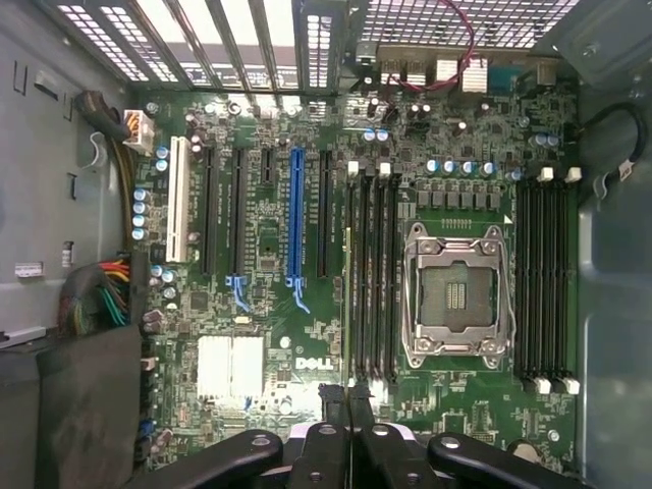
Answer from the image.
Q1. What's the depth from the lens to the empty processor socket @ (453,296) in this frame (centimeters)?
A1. 28.6

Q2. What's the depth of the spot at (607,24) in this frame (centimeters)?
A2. 20.8

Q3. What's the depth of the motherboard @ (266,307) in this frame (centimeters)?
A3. 28.4

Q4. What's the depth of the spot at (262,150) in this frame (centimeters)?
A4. 28.1

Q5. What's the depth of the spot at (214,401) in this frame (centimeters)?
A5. 27.9

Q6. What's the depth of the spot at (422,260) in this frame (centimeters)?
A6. 28.2

